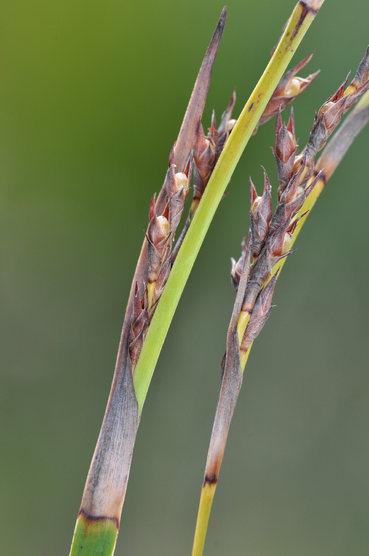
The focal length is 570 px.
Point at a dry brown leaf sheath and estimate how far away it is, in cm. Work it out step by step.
Position in the image: (134, 331)
Edges: (87, 526), (223, 12)
Size in the image = sqrt((223 - 87)**2 + (526 - 12)**2) = 532 px
Physical size ~ 5.2 cm
Depth = focal length * physical size / size in the image = 570 * 5.2 / 532 = 5.6 cm
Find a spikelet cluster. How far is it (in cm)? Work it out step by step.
Position in the image: (159, 253)
Edges: (132, 369), (190, 155)
Size in the image = sqrt((190 - 132)**2 + (369 - 155)**2) = 222 px
Physical size ~ 2.1 cm
Depth = focal length * physical size / size in the image = 570 * 2.1 / 222 = 5.4 cm
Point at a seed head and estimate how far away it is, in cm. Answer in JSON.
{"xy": [285, 150], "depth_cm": 5.8}
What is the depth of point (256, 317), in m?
0.056
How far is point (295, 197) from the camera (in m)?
0.056
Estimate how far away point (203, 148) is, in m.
0.059
